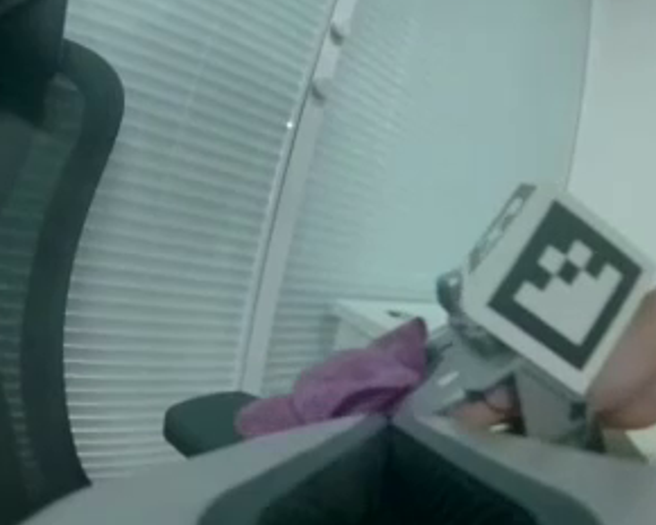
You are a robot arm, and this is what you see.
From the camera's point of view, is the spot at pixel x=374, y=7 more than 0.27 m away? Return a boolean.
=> true
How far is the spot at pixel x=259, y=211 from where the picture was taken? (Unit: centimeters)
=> 51.8 cm
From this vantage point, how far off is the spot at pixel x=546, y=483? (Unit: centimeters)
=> 5.8 cm
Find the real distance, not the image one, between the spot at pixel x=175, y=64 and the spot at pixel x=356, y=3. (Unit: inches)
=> 13.1 in
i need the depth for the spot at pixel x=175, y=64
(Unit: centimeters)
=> 40.4 cm
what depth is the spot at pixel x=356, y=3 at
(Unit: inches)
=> 20.0 in
